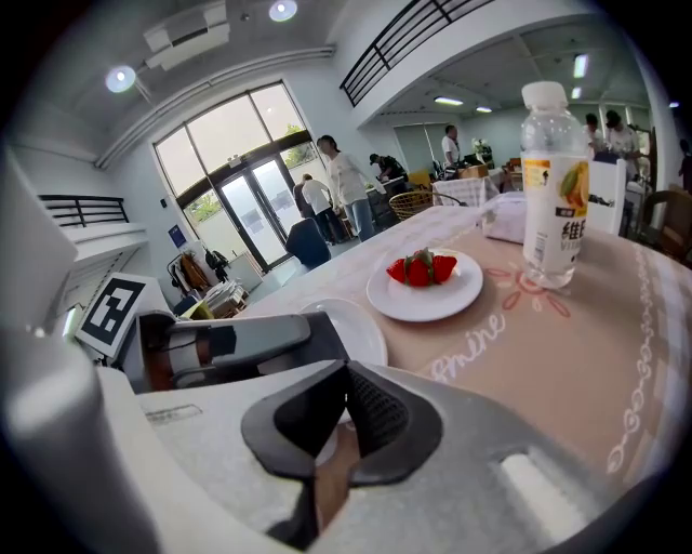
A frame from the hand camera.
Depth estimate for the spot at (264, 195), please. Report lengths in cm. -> Approximately 328.3 centimetres.
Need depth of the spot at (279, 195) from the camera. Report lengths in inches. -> Approximately 134.6 inches.
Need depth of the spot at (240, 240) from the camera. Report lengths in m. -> Its depth is about 3.366 metres.
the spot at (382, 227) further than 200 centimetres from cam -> yes
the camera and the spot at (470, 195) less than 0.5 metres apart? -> no
